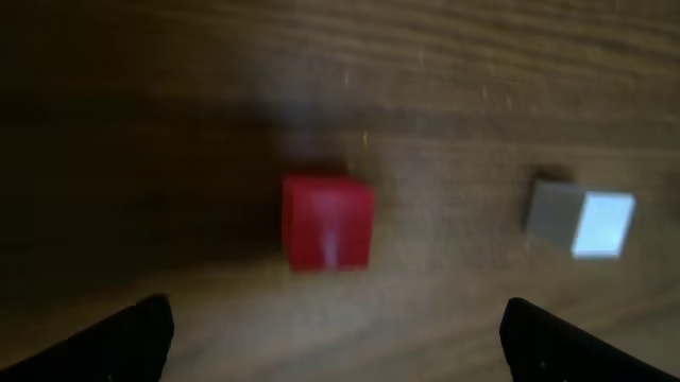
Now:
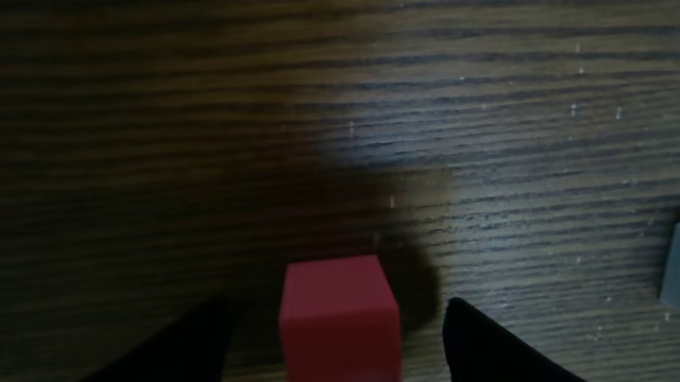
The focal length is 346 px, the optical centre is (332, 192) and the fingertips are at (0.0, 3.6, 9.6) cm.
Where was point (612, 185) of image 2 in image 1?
[502, 148]
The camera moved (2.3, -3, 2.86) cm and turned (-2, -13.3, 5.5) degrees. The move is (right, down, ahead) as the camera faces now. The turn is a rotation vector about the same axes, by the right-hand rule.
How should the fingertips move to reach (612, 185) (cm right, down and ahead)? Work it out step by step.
Match in image 1: (502, 148)
Lens distortion: small
Corrected for the turn = (502, 148) rotated by (2, 13.3, -5.5) degrees = (611, 104)
Shift in y = 104 - 185 = -81 px
Pixels from centre = 104 - 192 = -88 px
Depth = (focal length * move down - pixels from centre * move ahead) / shift = (346 * (-3) - (-88) * 2.86) / (-81) = (-1038 - (-251.68)) / (-81) = -786.32 / (-81) = 9.7 cm
Right of the camera = (x - centre x) * depth / focal length = (612 - 332) * 9.7 / 346 = 7.8 cm
Down from the camera = (y - centre y) * depth / focal length = (185 - 192) * 9.7 / 346 = -0.2 cm
From the fingertips = (right, down, depth) - fingertips = (7.8, -0.2, 9.7) - (0.0, 3.6, 9.6) = (7.8, -3.8, 0.1) cm
Would closing now pinch that exact spot? no
